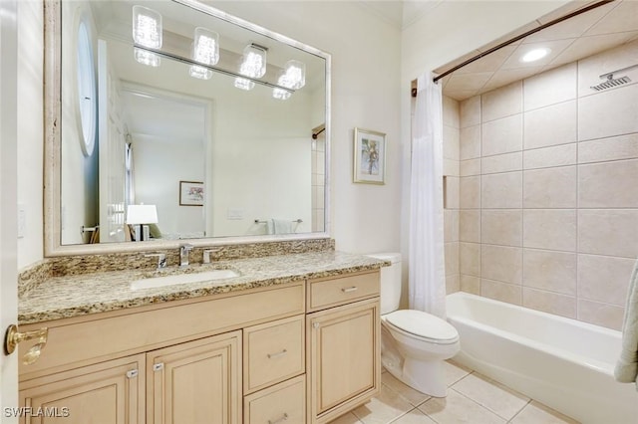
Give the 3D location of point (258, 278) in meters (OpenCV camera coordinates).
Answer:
(-0.25, 0.27, 1.12)

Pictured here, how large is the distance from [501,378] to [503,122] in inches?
78.3

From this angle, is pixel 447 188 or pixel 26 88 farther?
pixel 447 188

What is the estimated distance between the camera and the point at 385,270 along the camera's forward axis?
1.93 m

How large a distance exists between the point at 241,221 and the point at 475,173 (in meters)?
2.18

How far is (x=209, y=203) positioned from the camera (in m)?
1.54

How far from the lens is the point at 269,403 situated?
115cm

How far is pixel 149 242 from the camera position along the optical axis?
4.47 feet

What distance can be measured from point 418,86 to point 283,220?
58.4 inches

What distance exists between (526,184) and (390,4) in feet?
5.94

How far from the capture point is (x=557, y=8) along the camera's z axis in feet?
4.64

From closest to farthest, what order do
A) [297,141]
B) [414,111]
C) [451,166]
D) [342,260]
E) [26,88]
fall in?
1. [26,88]
2. [342,260]
3. [297,141]
4. [414,111]
5. [451,166]

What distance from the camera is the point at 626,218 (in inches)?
68.8

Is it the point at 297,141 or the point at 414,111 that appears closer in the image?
the point at 297,141

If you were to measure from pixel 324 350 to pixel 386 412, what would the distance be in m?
0.65

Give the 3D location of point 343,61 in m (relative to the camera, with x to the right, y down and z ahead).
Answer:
(0.18, -1.11, 1.98)

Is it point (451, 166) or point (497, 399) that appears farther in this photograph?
point (451, 166)

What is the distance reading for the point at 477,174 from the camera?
8.27ft

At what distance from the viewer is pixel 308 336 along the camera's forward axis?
125 cm

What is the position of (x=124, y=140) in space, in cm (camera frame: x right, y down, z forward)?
(-98, -36, 135)

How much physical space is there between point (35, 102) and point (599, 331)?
3282 mm

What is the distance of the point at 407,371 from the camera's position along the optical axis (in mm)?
1797

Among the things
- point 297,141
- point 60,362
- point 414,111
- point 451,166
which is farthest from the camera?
point 451,166
